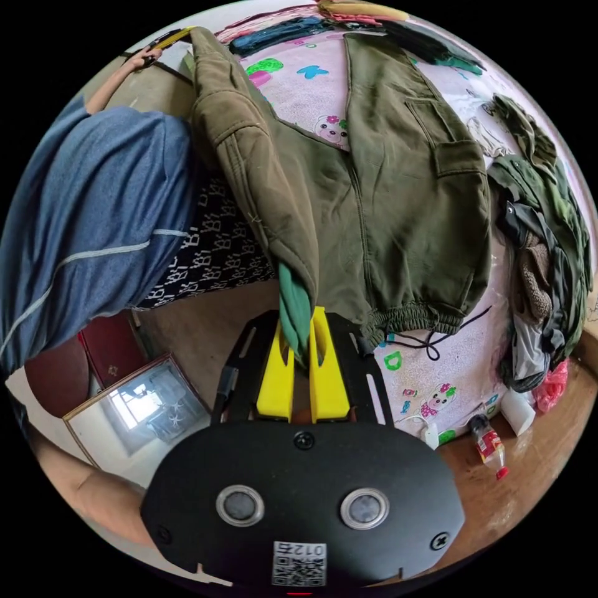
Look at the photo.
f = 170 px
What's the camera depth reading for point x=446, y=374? About 0.396 m
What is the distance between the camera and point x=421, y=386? About 0.420 m
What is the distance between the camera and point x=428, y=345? About 0.391 m
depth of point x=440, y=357 About 0.389 m
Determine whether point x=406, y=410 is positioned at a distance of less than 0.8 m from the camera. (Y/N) Y
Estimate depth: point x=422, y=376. About 0.413 m
